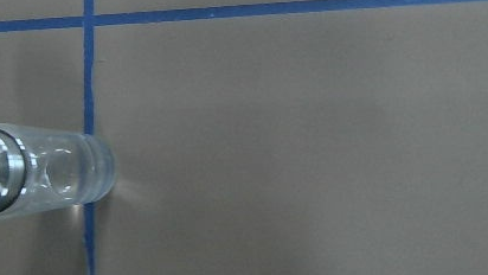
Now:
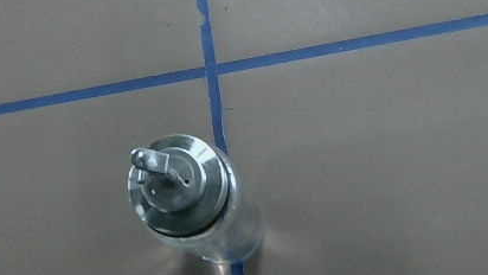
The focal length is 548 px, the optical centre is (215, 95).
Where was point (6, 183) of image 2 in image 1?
out of view
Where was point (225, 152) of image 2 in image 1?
[90, 104]
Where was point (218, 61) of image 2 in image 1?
[96, 12]
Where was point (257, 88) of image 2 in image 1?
[129, 44]
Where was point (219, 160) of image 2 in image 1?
[11, 152]
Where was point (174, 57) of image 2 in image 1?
[56, 2]
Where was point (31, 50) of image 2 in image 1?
out of view
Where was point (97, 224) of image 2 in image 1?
out of view
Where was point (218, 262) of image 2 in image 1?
[71, 202]
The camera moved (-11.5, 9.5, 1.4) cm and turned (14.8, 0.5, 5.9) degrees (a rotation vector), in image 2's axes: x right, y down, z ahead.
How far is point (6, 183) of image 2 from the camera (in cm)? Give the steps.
Same point in image 1: out of view, so can't triangulate
Depth ≈ 47.5 cm
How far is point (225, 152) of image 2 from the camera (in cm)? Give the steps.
Same point in image 1: (90, 104)
Lens distortion: small
With the camera's turn undone = (90, 104) rotated by (-14.8, -0.5, -5.9) degrees = (89, 263)
Shift in x = 89 - 225 = -136 px
Pixels from centre = 89 - 215 = -126 px
Depth = (focal length * move right - pixels from centre * move ahead) / shift = (548 * (-11.5) - (-126) * 1.4) / (-136) = (-6302 - (-176.4)) / (-136) = -6125.6 / (-136) = 45.0 cm
